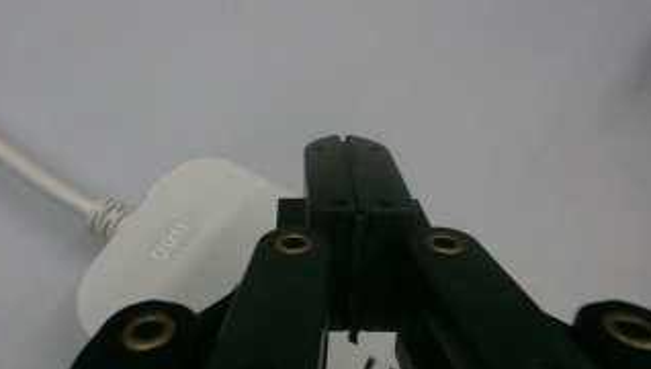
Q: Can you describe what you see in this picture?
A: My black gripper, with brass-coloured rings at its joints, is in front of a rounded white device marked "deli" with a thick white cable, on a plain pale grey surface.
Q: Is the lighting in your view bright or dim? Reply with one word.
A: Dim
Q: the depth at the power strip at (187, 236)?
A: About 13.2 cm
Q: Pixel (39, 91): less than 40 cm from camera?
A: Yes
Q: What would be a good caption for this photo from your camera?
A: A closed black gripper hovers near a white corded device on a pale surface.
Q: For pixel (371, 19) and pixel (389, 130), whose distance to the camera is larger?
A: Pixel (371, 19)
